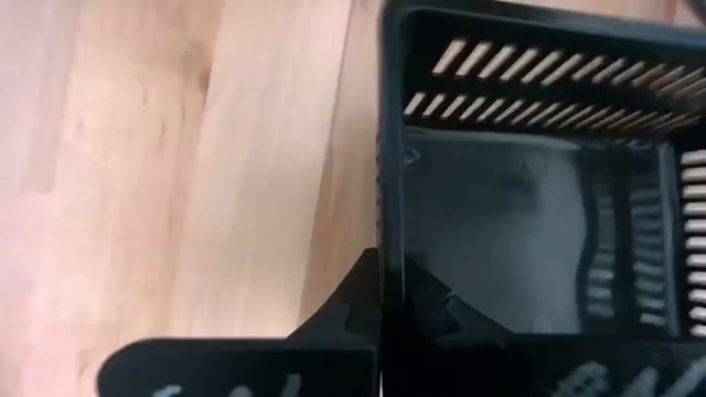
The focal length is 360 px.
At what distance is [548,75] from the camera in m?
0.11

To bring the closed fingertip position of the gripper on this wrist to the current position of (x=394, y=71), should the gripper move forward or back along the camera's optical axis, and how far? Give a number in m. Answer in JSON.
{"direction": "back", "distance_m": 0.020}

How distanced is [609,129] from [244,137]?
14.7 cm

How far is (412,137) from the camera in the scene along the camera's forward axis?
0.466 ft

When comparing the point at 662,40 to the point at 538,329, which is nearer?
the point at 662,40

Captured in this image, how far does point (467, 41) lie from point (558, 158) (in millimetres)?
81

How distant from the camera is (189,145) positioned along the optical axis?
12.8 cm

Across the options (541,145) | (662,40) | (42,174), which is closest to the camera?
(662,40)

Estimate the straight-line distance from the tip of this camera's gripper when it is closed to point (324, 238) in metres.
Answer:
0.03

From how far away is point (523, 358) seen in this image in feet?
0.12

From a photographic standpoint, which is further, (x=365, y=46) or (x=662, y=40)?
(x=365, y=46)

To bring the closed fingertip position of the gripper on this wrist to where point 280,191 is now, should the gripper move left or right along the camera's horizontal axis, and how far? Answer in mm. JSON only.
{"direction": "left", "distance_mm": 36}

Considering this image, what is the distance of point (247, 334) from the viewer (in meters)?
0.13

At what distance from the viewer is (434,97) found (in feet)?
0.41

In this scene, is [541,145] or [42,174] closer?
[42,174]

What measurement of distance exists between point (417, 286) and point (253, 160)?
3.14 inches

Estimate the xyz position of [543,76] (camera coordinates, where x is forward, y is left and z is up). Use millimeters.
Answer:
(113, -61, 40)

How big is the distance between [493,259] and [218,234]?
107mm

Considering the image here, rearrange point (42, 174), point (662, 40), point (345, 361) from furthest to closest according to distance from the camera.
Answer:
point (42, 174) → point (662, 40) → point (345, 361)

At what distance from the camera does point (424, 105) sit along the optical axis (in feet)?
0.42

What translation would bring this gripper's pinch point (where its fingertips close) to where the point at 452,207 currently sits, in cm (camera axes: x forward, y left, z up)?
(3.4, -3.0, 1.6)

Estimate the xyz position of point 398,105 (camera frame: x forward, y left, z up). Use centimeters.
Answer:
(8.8, -1.2, 2.4)

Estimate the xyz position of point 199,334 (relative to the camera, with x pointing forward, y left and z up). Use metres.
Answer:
(0.129, 0.055, -0.049)

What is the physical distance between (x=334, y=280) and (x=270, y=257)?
0.03 metres

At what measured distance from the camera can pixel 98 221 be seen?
12.4cm

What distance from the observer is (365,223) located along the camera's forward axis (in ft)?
0.45

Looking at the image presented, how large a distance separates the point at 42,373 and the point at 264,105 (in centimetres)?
12.1
